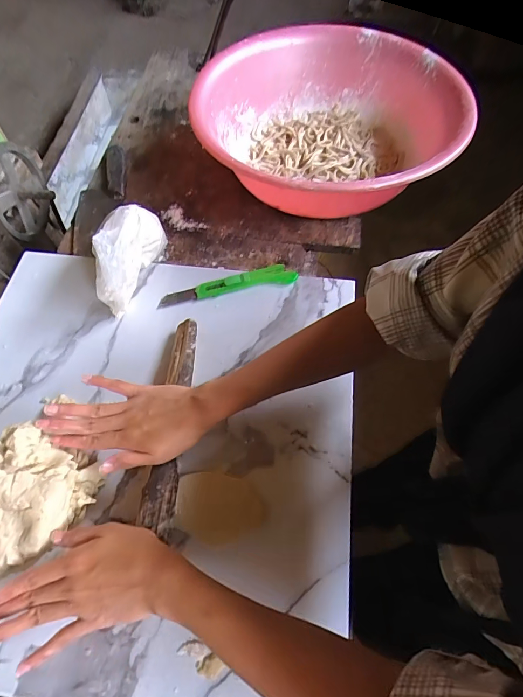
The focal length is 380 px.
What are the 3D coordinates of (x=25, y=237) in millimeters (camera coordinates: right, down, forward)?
(-530, -250, 846)

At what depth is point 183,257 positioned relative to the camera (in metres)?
0.575

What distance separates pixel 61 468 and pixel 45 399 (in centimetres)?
13.0

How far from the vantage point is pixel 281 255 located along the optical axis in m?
0.571

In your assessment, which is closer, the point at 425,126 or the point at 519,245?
the point at 519,245

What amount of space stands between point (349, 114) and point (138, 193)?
1.395 ft

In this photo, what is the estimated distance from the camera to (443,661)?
0.247m

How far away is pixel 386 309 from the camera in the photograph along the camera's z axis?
0.336m

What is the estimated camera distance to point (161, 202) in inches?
25.94

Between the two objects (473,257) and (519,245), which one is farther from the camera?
(473,257)

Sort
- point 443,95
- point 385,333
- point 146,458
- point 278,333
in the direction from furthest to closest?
1. point 443,95
2. point 278,333
3. point 146,458
4. point 385,333

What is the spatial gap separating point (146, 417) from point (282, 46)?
0.706 m

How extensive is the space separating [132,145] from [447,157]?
1.832 ft

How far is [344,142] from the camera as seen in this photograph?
66.3 cm

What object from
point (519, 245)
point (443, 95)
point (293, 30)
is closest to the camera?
point (519, 245)

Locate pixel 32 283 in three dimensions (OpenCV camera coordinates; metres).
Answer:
(-0.327, -0.093, 0.539)

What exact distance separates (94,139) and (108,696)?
7.581 ft

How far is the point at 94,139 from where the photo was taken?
2.003 m

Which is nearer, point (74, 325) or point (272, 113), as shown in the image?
point (74, 325)

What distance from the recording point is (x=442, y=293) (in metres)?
0.295

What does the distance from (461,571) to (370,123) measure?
2.342 ft

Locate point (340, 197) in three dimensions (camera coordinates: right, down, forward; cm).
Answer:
(10.4, -19.9, 49.6)

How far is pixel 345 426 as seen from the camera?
442mm
